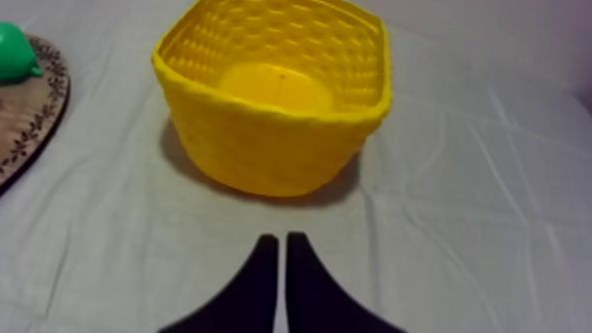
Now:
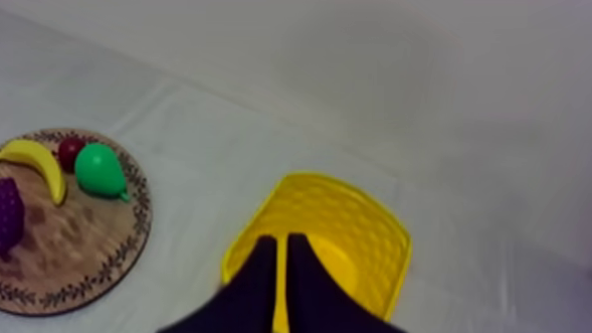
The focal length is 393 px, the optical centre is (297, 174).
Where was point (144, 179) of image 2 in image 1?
[57, 52]
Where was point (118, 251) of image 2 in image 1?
[32, 123]
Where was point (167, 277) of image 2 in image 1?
[96, 137]
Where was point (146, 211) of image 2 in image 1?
[62, 78]
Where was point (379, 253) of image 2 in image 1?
[348, 57]
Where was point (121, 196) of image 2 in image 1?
[32, 72]
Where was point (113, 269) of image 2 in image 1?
[27, 142]
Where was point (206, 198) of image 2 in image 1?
[132, 56]
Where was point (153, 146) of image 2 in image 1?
[65, 29]
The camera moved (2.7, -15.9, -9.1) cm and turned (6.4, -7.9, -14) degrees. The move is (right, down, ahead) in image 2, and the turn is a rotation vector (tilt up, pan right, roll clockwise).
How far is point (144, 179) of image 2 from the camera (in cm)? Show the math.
In image 1: (57, 52)
Lens distortion: too large to triangulate
Estimated depth ~ 51.4 cm
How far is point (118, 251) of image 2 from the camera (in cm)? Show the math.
In image 1: (32, 123)
Lens distortion: too large to triangulate
Estimated depth ~ 43.6 cm
